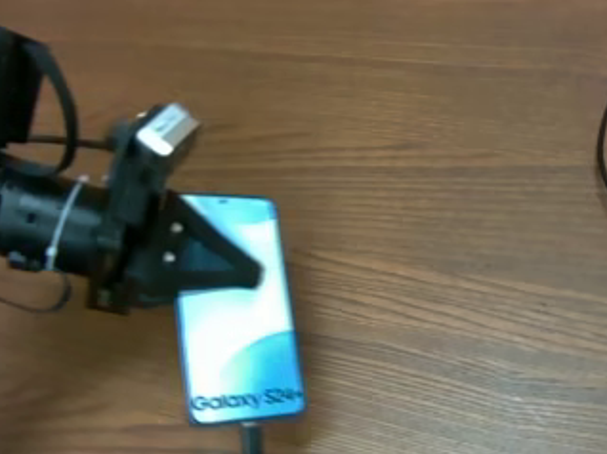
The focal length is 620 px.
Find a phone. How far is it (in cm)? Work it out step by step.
Pixel: (243, 376)
Endpoints: (178, 313), (290, 298)
Apparent span = sqrt((290 - 178)^2 + (313 - 298)^2) = 113 px
True span: about 7.3 cm
Distance = focal length * true span / apparent span = 620 * 7.3 / 113 = 40.1 cm
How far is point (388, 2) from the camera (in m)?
0.631
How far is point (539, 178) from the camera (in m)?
0.524
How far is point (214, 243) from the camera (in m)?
0.390
